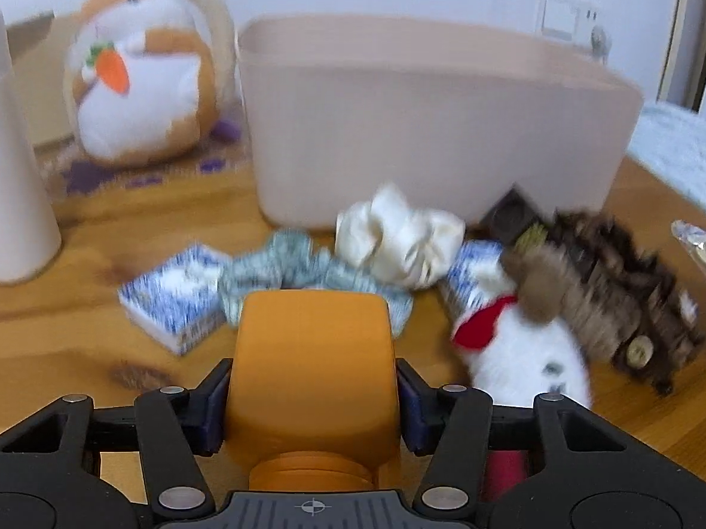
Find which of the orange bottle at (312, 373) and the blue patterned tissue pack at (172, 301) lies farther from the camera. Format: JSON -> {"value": "blue patterned tissue pack"}
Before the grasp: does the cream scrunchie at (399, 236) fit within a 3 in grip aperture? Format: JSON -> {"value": true}
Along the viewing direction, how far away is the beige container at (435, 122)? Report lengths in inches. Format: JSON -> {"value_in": 9.3}
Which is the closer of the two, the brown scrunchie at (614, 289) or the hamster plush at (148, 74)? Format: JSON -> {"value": "brown scrunchie"}
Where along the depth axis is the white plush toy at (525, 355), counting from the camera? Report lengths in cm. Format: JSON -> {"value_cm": 16.1}
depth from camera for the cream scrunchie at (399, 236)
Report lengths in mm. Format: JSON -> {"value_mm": 201}
